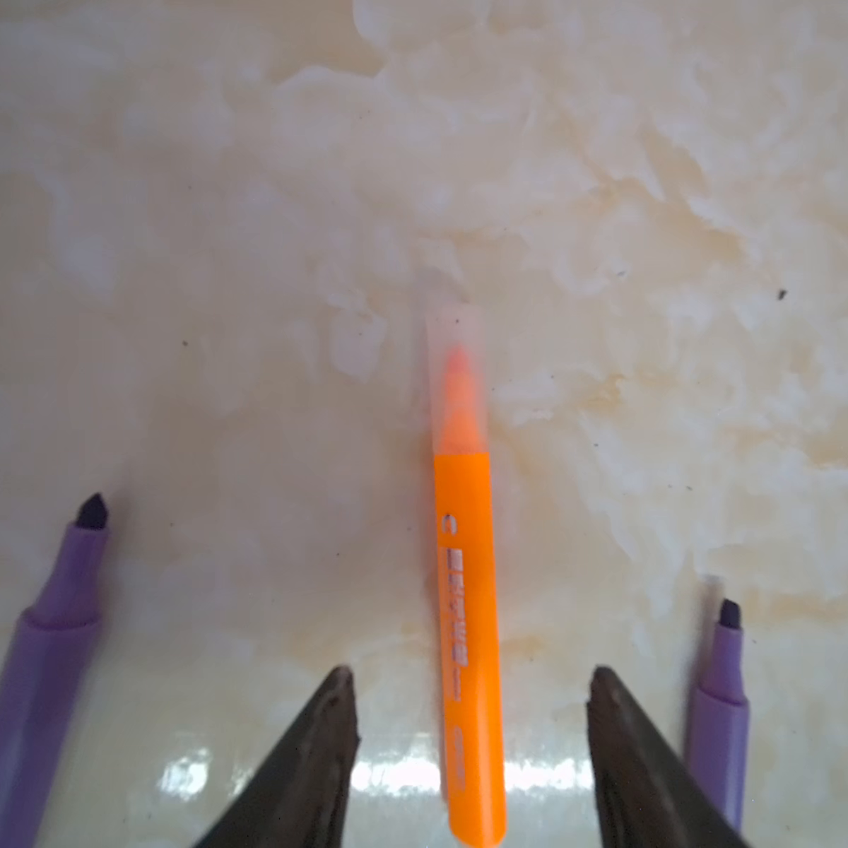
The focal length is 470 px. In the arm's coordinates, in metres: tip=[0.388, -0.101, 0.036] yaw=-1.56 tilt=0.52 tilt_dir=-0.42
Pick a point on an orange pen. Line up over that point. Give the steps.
Orange pen: pixel (467, 587)
Going straight down, the gripper lands at: (438, 637)
Error right in the picture ≈ 0.007 m
Error up in the picture ≈ 0.012 m
Picture right, in the arm's axes = (cos(yaw), sin(yaw)) = (cos(-1.56), sin(-1.56)) = (0.011, -1.000)
Picture up, in the arm's axes = (-sin(yaw), cos(yaw)) = (1.000, 0.011)
Move = error right × picture right + error up × picture up = 0.007 × (0.011, -1.000) + 0.012 × (1.000, 0.011) = (0.012, -0.007) m
New position = tip + move = (0.388, -0.101) + (0.012, -0.007) = (0.400, -0.108) m
Distance to move = √(0.012² + (-0.007)²) = 0.014 m
Lined up already (within 0.02 m)? 0.014 < 0.02, so yes
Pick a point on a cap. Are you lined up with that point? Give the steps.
Cap: pixel (453, 352)
Going straight down, the gripper lands at: (438, 637)
Error right in the picture ≈ 0.007 m
Error up in the picture ≈ 0.070 m
Picture right, in the arm's axes = (cos(yaw), sin(yaw)) = (cos(-1.56), sin(-1.56)) = (0.011, -1.000)
Picture up, in the arm's axes = (-sin(yaw), cos(yaw)) = (1.000, 0.011)
Move = error right × picture right + error up × picture up = 0.007 × (0.011, -1.000) + 0.070 × (1.000, 0.011) = (0.070, -0.006) m
New position = tip + move = (0.388, -0.101) + (0.070, -0.006) = (0.458, -0.107) m
Distance to move = √(0.070² + (-0.006)²) = 0.070 m
Lined up (within 0.02 m)? 0.070 ≥ 0.02, so no
